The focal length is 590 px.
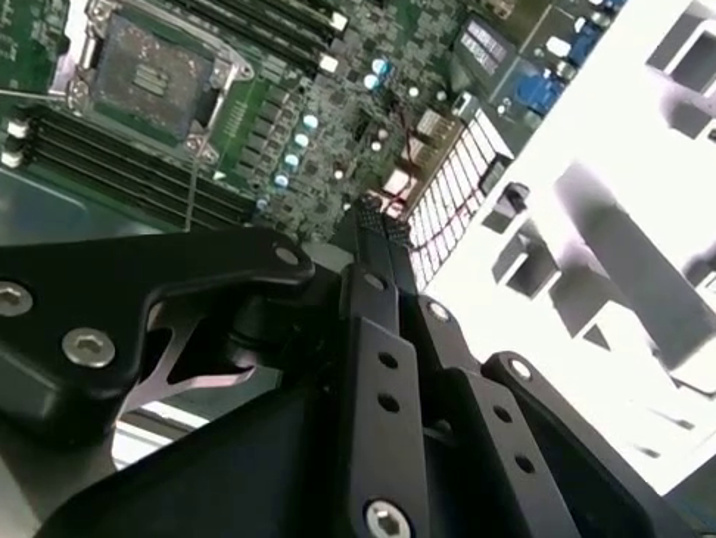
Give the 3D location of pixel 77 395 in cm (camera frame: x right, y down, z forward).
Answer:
(-3.2, 1.5, 6.5)

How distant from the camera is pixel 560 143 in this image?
7.74 inches

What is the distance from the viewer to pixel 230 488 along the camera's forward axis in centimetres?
6.6

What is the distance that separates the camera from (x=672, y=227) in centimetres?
39.8

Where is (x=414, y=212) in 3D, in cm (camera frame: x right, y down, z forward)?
(3.1, -3.1, 33.1)

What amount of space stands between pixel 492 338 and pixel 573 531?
15.08 inches

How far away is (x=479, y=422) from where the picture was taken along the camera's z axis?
0.09 metres

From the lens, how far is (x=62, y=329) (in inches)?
2.81

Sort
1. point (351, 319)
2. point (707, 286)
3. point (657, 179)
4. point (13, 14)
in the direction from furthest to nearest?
point (707, 286), point (657, 179), point (13, 14), point (351, 319)

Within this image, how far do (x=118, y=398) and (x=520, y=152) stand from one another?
0.16 metres

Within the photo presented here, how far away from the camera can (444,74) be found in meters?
0.33

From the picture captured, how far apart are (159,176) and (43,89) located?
8.2 centimetres

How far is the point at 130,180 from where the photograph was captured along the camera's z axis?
0.36m

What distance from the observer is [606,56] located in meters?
0.18

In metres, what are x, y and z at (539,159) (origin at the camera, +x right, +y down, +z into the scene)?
(0.061, -0.036, 0.200)

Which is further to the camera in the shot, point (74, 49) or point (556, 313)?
point (556, 313)

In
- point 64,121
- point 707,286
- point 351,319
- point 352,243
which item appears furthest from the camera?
point 707,286

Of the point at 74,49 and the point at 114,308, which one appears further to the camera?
the point at 74,49

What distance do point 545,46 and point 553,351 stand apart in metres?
0.29

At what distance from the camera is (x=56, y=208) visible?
1.137 feet

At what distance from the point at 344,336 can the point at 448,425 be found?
0.075 ft

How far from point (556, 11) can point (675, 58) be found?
0.13 m

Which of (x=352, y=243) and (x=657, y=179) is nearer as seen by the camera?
(x=352, y=243)
